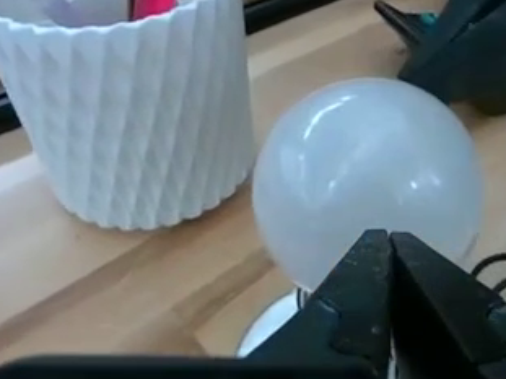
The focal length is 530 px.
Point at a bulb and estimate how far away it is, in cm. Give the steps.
Location: (368, 160)
Opposite edges: (252, 200), (477, 157)
Apparent size = sqrt((477 - 252)**2 + (200 - 157)**2) = 229 px
Physical size ~ 5.9 cm
Distance = focal length * physical size / apparent size = 530 * 5.9 / 229 = 13.7 cm
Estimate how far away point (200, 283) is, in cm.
25.7
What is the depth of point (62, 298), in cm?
24.5
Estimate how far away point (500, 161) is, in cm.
33.5
